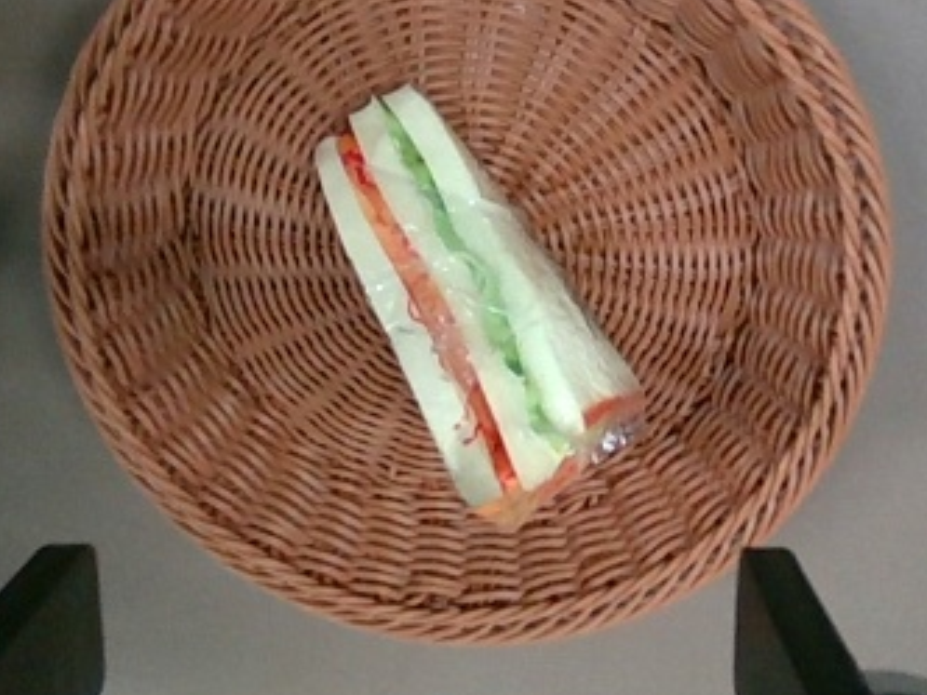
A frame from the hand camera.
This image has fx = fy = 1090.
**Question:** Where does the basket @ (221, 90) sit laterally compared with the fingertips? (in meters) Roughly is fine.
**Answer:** left 0.09 m

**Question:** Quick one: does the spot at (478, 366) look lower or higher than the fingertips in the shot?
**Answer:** higher

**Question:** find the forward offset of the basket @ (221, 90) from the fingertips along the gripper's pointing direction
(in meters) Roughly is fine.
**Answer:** 0.26 m

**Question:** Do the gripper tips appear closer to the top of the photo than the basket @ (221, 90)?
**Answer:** no

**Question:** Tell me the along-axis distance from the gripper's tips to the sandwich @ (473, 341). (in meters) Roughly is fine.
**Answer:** 0.16 m

